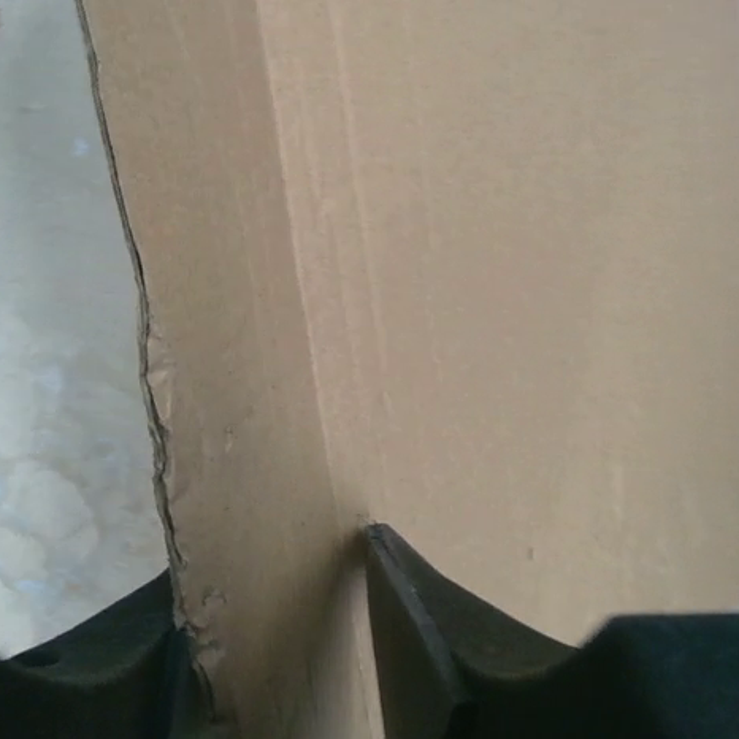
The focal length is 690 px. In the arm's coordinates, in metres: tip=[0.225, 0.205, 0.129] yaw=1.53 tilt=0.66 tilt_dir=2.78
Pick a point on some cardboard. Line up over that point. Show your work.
Cardboard: pixel (438, 202)
Going straight down, the gripper lands at: (228, 398)
Gap right in the image ~ 0.056 m
Gap up in the image ~ 0.069 m
Image right, in the arm's axes = (cos(yaw), sin(yaw)) = (cos(1.53), sin(1.53)) = (0.041, 0.999)
Image up, in the arm's axes = (-sin(yaw), cos(yaw)) = (-0.999, 0.041)
Move = gap right * image right + gap up * image up = 0.056 * (0.041, 0.999) + 0.069 * (-0.999, 0.041) = (-0.067, 0.059) m
Target = tip + move = (0.225, 0.205) + (-0.067, 0.059) = (0.158, 0.264) m
Length of the move = sqrt((-0.067)**2 + 0.059**2) = 0.089 m
Lined up to begin with (within 0.02 m)? 0.089 >= 0.02, so no
